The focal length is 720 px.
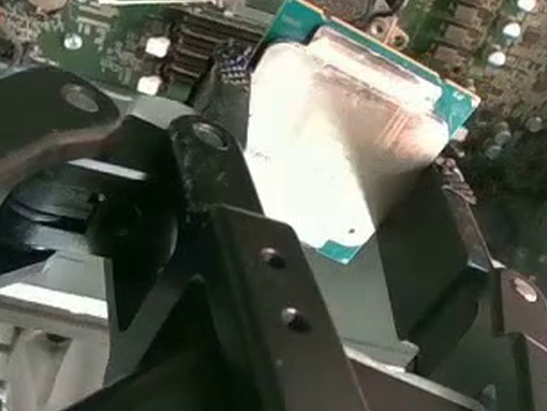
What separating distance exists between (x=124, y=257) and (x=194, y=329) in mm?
27

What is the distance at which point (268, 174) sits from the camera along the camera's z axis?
151 mm

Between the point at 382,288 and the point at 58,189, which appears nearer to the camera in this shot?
the point at 58,189

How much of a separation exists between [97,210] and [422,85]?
6.8 cm

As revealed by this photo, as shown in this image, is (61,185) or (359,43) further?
(359,43)

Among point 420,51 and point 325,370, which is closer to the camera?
point 325,370

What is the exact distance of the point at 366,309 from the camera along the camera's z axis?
278 mm

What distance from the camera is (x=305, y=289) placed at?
8.5 cm

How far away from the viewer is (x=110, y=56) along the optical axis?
13.33 inches

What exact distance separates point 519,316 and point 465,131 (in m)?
0.239

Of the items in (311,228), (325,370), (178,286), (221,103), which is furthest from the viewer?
(311,228)

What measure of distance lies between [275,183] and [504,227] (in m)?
0.229

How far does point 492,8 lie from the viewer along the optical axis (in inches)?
12.47

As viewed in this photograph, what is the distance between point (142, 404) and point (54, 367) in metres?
0.393

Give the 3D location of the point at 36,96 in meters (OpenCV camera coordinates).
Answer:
(-0.033, -0.015, 0.098)

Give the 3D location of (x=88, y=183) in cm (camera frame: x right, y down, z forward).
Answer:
(-2.6, -0.3, 10.3)

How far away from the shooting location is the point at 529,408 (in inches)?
3.37

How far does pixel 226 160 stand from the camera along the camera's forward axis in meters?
0.108

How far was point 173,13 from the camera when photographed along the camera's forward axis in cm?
32.3

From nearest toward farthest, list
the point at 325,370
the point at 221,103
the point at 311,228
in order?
the point at 325,370 → the point at 221,103 → the point at 311,228

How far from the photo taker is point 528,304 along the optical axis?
11.4cm

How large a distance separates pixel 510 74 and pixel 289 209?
0.723 feet

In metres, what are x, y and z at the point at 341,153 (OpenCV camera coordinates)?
(0.014, -0.011, 0.147)
